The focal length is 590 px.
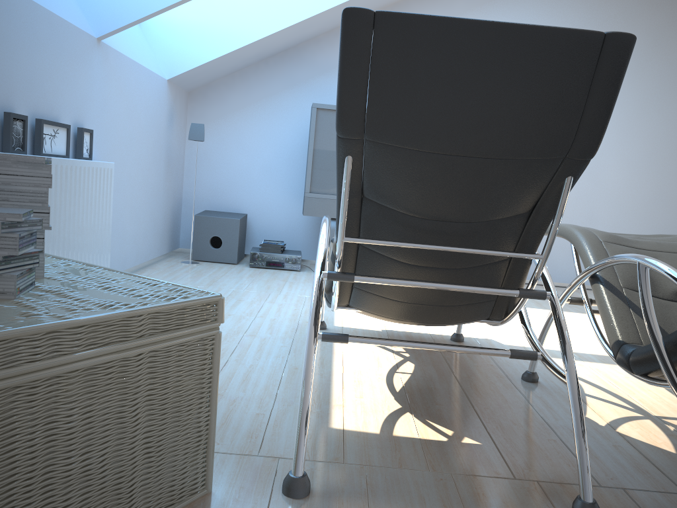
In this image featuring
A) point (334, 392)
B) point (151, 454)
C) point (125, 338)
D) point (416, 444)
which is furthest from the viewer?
point (334, 392)

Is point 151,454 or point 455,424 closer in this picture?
point 151,454

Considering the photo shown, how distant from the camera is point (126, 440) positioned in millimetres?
1234

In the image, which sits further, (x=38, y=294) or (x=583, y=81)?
(x=583, y=81)

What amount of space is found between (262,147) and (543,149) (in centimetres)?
418

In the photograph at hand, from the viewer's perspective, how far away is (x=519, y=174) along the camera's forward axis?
167cm

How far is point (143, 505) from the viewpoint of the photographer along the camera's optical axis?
1.30 metres

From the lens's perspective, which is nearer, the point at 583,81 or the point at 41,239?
the point at 41,239

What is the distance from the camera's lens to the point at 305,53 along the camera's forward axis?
5.41 metres

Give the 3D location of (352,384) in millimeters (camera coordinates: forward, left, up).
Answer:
(2373, -55, -529)

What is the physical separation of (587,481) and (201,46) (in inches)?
170

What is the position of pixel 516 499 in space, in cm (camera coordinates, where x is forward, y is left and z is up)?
(158, -48, -66)

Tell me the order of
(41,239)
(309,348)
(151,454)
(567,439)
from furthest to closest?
(567,439) > (309,348) > (41,239) > (151,454)

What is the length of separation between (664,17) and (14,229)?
5.93 metres

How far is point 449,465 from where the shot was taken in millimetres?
1749

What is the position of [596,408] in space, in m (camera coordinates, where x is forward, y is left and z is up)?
(2.36, -1.04, -0.62)

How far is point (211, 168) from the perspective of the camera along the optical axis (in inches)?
218

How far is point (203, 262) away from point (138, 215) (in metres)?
0.88

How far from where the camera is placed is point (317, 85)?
545 cm

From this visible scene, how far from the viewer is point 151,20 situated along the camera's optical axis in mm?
4725

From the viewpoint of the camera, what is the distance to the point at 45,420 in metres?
1.06

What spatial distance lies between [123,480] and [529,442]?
4.34 feet

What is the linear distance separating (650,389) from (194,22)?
413 cm
